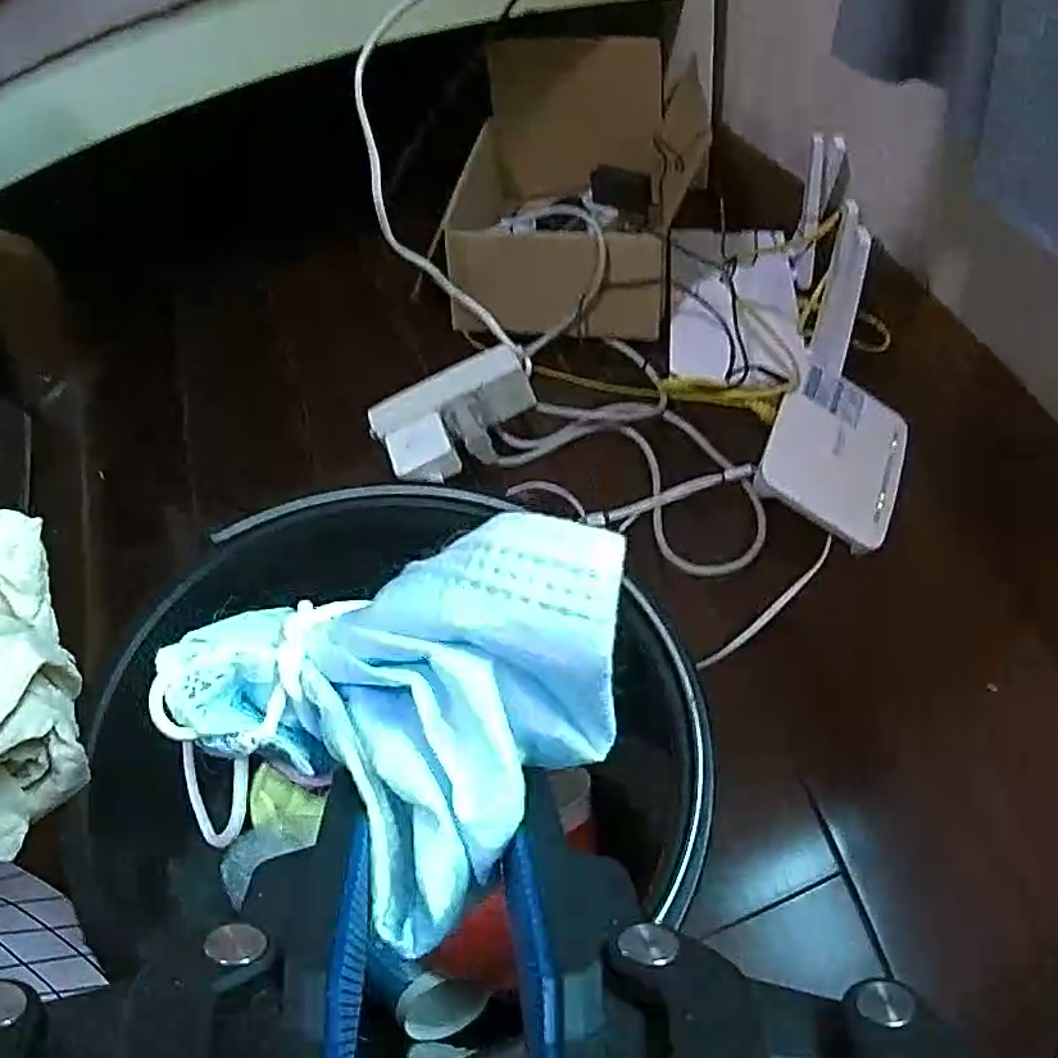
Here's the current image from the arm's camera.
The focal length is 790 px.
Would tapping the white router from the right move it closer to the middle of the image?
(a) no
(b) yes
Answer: (b) yes
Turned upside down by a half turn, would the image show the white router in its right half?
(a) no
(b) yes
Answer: (a) no
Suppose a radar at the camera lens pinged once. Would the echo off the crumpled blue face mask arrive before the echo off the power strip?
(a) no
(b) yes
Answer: (b) yes
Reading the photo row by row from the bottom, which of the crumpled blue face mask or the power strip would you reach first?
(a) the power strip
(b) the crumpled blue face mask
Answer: (b) the crumpled blue face mask
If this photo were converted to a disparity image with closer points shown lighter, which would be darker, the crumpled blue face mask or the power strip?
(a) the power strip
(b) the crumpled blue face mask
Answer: (a) the power strip
